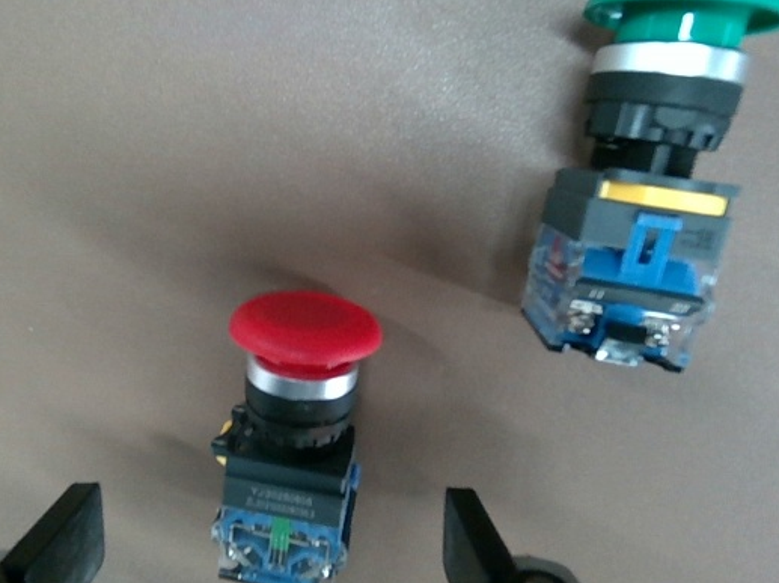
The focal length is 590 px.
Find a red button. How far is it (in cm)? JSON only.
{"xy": [308, 333], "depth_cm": 14.2}
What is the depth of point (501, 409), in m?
0.168
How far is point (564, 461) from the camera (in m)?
0.169
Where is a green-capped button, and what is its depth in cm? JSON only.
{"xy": [707, 8], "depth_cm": 11.2}
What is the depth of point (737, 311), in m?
0.153
